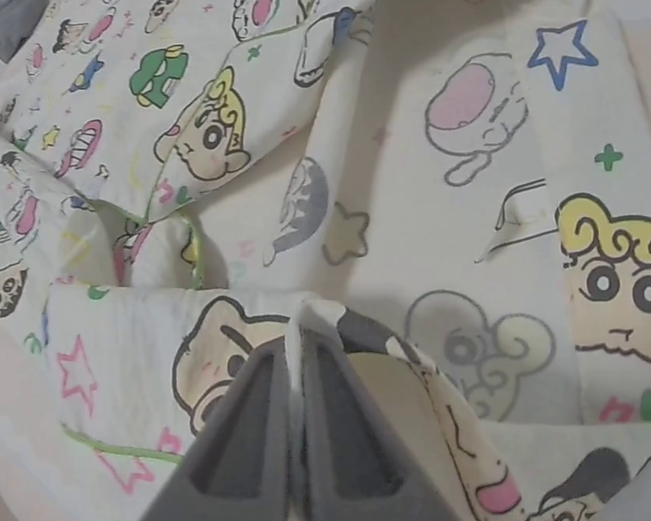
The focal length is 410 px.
Operator: please estimate depth for the surface at <130, 67>
Use centimeters. A rough figure will do. Just the number.
Robot: 25
Operator: What's the depth of the surface at <366, 72> in this frame, in centimeters? A rough figure will do. Just the number.
Robot: 15
Operator: what is distance between the surface at <395, 112> and the surface at <314, 349>
Use centimeters. A rough figure will do. Just the number.
Robot: 9
Operator: Checking: how far is the surface at <49, 254> from my camera right now, in centimeters? A rough figure will do. Just the number.
Robot: 19
Operator: What's the distance from my viewpoint to the surface at <395, 112>, in centimeters? A rough figure will do. Just the number.
Robot: 14
